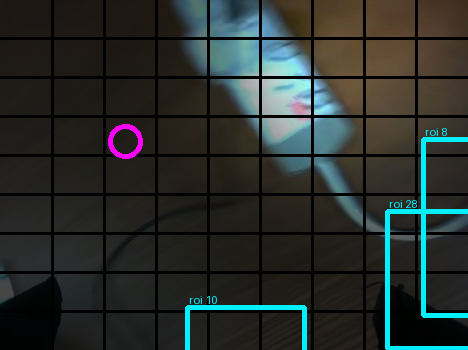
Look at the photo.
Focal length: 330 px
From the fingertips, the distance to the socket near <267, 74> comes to 24 centimeters.
